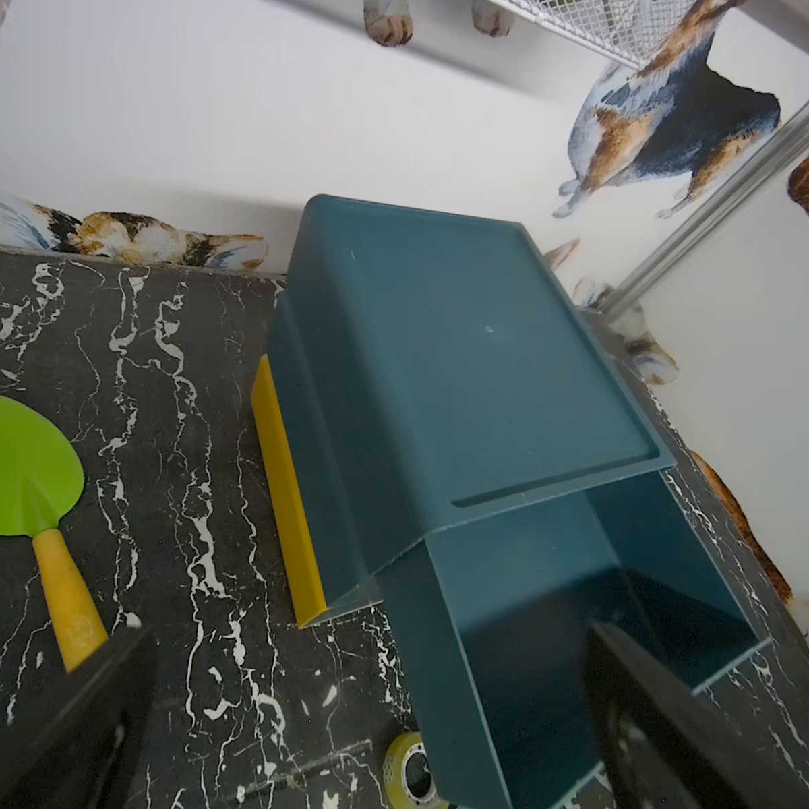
In a straight line, how far is the green plastic trowel from the fingertips in cm?

35.5

In which direction and by how much should the end effector translate sideways to align with the yellow slab in cm?

7.3 left

how should u move the fingers to reach the yellow tape roll (side, height, depth)
In cm, please.

2.6 right, 29.2 down, 11.6 forward

Robot, how far forward along the tool axis is the yellow slab from your fingertips in cm?

23.3

